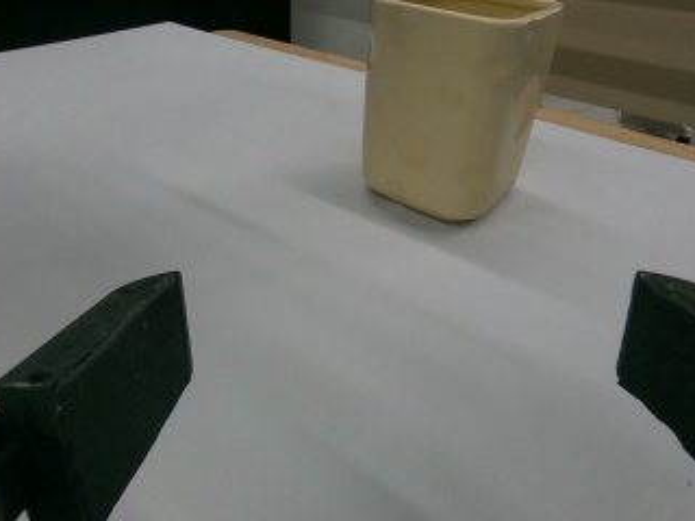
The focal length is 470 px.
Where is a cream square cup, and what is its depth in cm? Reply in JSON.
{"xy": [459, 53], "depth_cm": 21.1}
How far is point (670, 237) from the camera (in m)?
0.272
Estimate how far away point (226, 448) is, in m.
0.158
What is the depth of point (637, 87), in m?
1.272
